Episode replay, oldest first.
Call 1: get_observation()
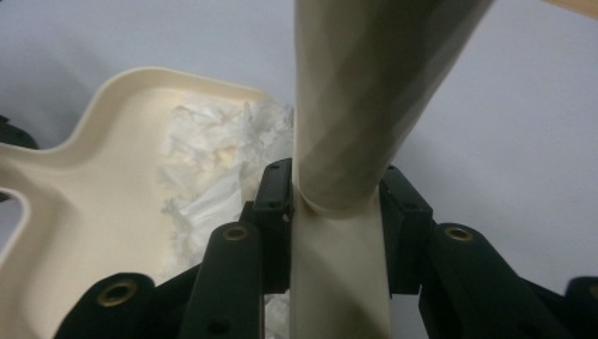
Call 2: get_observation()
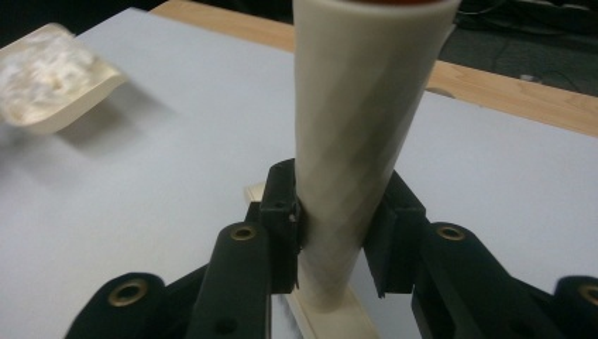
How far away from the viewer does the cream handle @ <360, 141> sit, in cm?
5.8
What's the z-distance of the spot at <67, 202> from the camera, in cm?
29.3
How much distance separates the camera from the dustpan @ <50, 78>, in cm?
29.3
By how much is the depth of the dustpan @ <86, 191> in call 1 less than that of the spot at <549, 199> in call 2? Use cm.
7.8
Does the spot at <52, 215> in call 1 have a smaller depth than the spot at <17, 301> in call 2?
yes
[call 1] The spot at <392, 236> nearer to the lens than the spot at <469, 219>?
yes
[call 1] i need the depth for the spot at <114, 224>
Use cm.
17.9
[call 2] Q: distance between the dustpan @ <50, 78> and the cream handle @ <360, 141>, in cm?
35.3
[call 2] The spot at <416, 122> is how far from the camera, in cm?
32.5
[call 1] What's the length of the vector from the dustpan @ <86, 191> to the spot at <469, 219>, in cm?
22.2
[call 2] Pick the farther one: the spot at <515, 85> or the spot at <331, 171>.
spot at <515, 85>
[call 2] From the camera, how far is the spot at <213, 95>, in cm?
37.7
